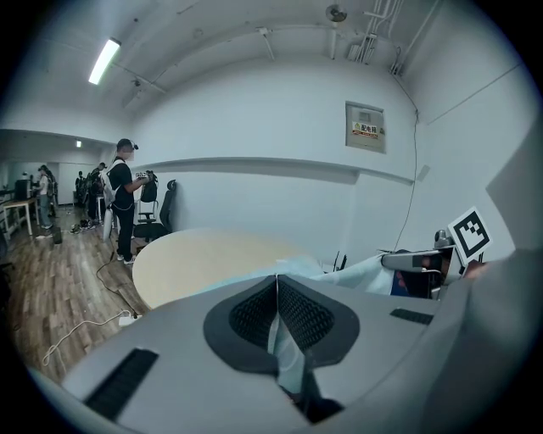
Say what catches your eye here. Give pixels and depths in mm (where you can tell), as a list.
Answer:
- cloth (284,338)
- table (194,263): 493 mm

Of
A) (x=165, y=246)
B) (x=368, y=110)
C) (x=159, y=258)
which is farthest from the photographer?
(x=368, y=110)

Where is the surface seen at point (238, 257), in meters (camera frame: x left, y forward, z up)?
(0.173, 0.618, -0.215)

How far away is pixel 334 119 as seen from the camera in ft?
3.462

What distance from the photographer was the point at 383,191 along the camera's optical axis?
3.516 feet

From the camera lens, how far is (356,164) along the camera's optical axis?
106.9 cm

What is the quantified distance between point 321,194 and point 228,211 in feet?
3.707

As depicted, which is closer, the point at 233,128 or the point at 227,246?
the point at 227,246

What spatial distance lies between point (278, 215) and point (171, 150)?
1865 millimetres

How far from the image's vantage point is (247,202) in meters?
1.506

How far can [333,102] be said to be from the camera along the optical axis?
3.362 ft

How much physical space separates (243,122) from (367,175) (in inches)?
57.24

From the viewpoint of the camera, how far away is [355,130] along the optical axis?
41.23 inches

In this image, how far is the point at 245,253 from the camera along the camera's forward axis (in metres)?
0.676

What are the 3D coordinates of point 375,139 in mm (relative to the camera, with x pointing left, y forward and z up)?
(-1066, 1011, 790)

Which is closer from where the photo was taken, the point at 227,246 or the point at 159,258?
the point at 159,258

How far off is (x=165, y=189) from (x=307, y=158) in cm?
227.3

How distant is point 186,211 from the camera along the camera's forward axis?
1726mm
